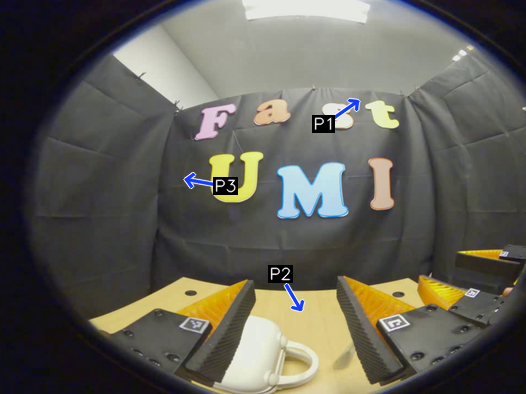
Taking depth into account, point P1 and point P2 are 1519 mm apart.
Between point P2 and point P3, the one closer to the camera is point P2.
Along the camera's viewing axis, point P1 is 987 mm out.
